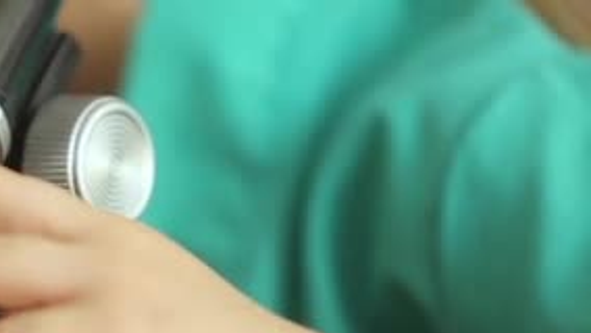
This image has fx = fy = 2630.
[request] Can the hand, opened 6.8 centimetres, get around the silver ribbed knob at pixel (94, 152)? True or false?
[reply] True.
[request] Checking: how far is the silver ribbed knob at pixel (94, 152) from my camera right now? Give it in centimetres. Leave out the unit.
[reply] 63.9
